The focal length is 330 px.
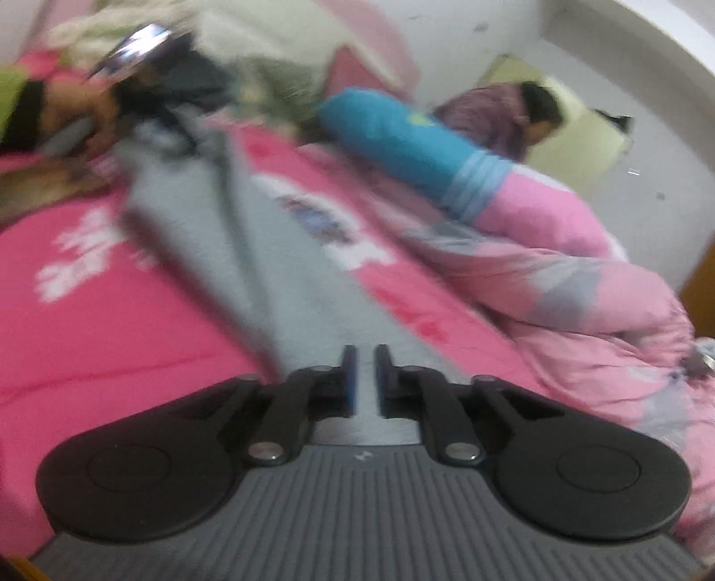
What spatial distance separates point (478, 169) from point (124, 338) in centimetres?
61.9

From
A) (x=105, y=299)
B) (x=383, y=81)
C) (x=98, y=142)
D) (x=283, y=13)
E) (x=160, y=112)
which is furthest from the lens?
(x=383, y=81)

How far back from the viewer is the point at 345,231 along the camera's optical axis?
20.86 inches

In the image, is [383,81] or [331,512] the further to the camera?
[383,81]

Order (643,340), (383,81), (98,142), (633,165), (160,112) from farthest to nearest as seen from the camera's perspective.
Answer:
(633,165), (383,81), (643,340), (160,112), (98,142)

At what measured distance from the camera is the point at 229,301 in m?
0.214

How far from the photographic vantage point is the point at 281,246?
33.8cm

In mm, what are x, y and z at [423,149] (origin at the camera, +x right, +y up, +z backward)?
(119, 243, -621)

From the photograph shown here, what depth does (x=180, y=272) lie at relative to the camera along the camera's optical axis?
21.9 centimetres

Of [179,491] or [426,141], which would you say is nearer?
[179,491]

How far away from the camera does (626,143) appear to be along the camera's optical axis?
1561mm

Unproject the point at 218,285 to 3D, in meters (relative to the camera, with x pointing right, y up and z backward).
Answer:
(-0.099, -0.009, -0.214)

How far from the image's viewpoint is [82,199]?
19.5cm

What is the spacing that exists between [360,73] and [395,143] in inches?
25.83

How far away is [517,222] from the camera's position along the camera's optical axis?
0.602 meters

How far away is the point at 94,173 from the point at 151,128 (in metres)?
0.117

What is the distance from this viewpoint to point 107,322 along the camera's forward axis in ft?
0.490

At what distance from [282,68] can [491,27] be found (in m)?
1.673

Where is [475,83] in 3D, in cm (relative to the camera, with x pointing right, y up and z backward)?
(79.5, 133.7, -198.4)

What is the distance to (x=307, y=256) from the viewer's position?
1.165 ft

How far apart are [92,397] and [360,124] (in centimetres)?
70.1

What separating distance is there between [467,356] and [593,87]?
9.124ft

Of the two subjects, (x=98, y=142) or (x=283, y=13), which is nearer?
(x=98, y=142)
